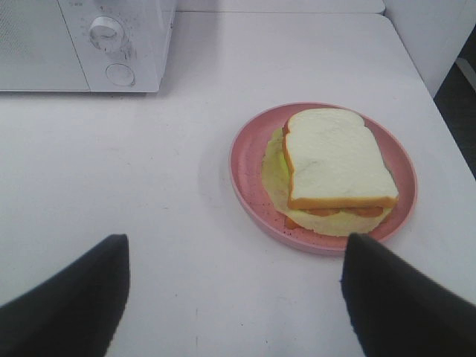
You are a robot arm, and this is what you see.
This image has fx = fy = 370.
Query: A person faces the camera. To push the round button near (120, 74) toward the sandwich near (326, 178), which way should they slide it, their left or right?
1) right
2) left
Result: 2) left
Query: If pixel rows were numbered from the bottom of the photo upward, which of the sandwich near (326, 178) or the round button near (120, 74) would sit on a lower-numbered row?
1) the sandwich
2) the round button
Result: 1) the sandwich
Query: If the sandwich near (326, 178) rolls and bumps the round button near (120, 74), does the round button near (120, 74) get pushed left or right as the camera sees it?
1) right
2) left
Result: 2) left
